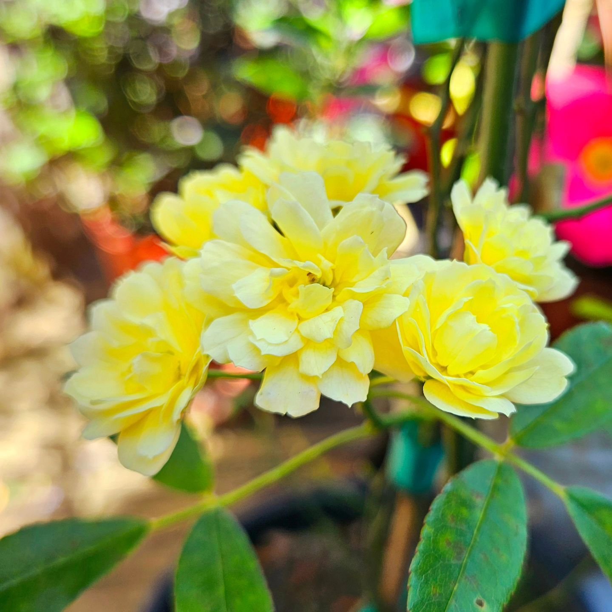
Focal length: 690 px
(1) Find the distance between the yellow rose flower located at [304, 292] and the camera.
Solution: ~8.3 centimeters
(2) What's the camera depth reading for point [171, 363]?
Solution: ~8.9 centimeters
(3) Point [308, 328] is how far from the camera?
Solution: ~8.2 centimeters
